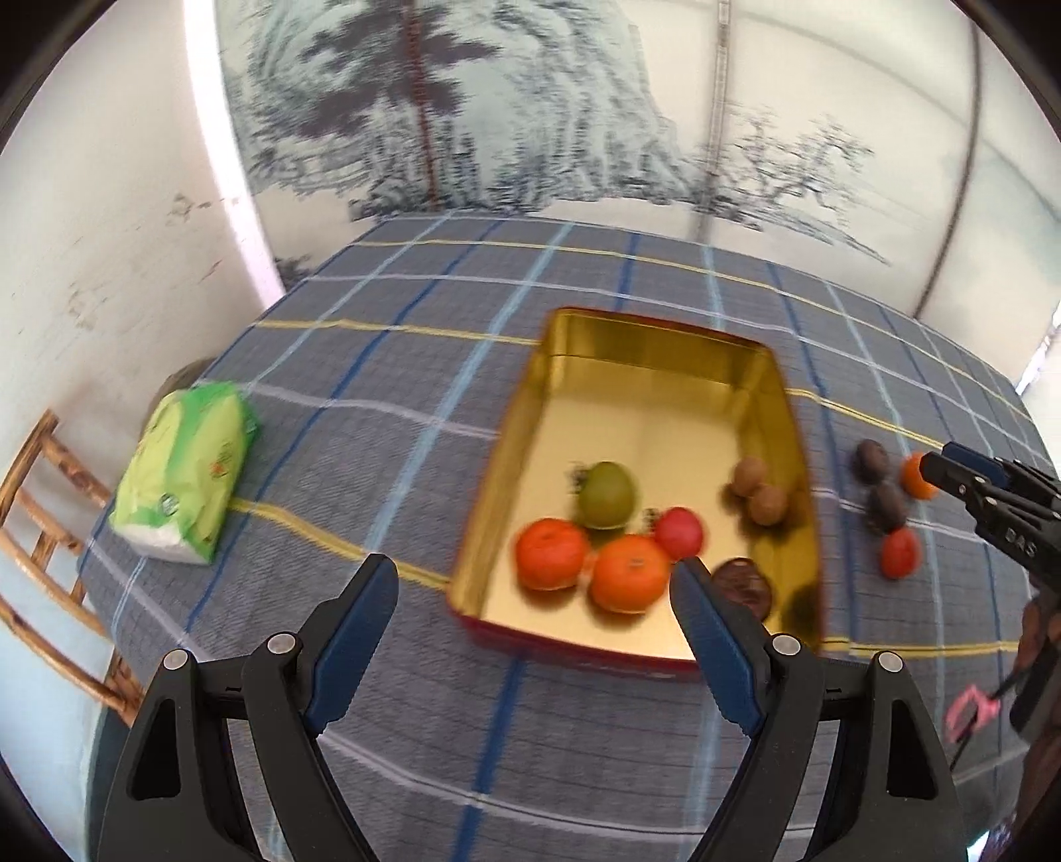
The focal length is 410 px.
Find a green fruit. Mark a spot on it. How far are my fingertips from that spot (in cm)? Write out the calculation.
Where the fingertips would meet: pixel (531, 555), depth ≈ 13.1 cm
Green fruit: pixel (605, 501), depth ≈ 21.2 cm
Forward = object depth - fingertip depth = 21.2 - 13.1 = 8.1 cm
Right of the fingertips ≈ 3.9 cm
Down from the fingertips ≈ -0.7 cm
Total distance = sqrt(forward^2 + right^2 + down^2) = sqrt(8.1^2 + 3.9^2 + (-0.7)^2) = 9.0 cm
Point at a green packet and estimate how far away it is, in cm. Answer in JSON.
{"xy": [186, 513], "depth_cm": 19.5}
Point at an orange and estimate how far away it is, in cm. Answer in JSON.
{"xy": [631, 569], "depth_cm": 18.2}
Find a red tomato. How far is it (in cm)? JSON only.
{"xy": [680, 531], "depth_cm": 20.1}
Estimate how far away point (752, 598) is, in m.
0.175
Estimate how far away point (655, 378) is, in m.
0.314
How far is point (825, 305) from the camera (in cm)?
42.0
